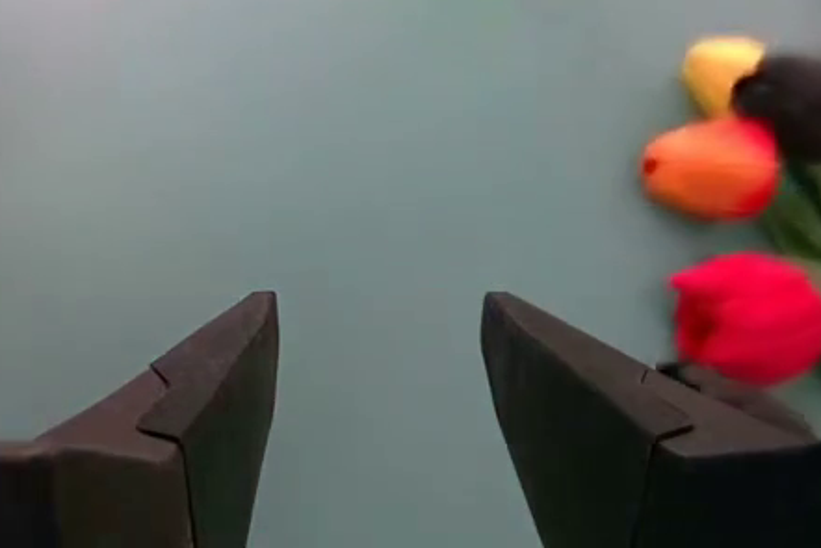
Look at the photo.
1. Would the NumPy slice img[:, :img.shape[1] // 2] include the red flower near (x=751, y=307)?
No
2. If something struck the red flower near (x=751, y=307) on its right as seen in the photo, would the red flower near (x=751, y=307) move toward the middle or the edge of the frame?
The middle
